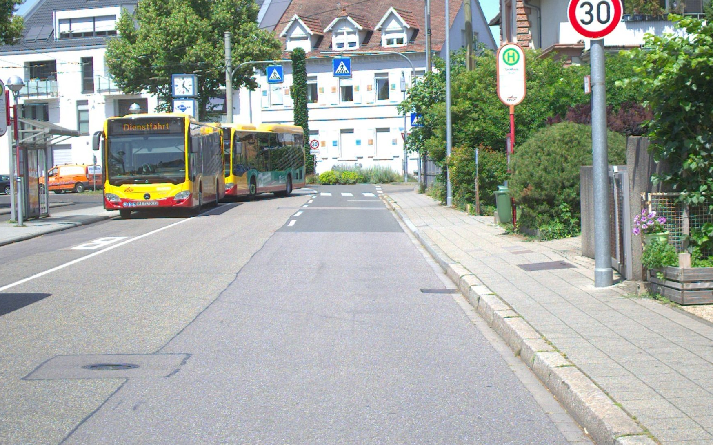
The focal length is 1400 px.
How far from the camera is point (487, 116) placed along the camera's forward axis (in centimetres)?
4178

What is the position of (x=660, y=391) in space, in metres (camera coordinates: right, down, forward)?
(1.96, 1.09, 9.02)

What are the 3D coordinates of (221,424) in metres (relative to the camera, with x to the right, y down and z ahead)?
(-0.82, 1.22, 8.52)

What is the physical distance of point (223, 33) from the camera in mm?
71681

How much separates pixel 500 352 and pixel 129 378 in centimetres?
336

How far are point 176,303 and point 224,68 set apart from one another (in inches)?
2181

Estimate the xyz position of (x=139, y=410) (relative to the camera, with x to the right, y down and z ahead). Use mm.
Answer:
(-1399, 1205, 9022)

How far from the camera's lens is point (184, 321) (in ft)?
47.1

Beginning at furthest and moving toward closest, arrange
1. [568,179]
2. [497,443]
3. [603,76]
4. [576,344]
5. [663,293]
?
[603,76] → [568,179] → [663,293] → [576,344] → [497,443]

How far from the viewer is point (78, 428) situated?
27.7ft

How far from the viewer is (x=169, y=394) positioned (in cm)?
962

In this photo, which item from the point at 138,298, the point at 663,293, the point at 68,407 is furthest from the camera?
the point at 138,298

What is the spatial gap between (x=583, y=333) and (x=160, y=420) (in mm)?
4624

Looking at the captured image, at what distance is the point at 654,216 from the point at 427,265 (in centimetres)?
797

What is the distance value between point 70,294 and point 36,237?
13.9 metres

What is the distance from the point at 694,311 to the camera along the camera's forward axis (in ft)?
43.4

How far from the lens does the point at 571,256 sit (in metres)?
20.0

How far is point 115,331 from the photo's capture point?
13546 millimetres

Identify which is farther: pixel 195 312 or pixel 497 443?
pixel 195 312

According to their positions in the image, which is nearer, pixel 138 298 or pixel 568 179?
pixel 138 298

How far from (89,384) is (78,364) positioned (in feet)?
3.09

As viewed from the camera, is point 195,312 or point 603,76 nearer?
point 195,312

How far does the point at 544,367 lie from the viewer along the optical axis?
10689 mm
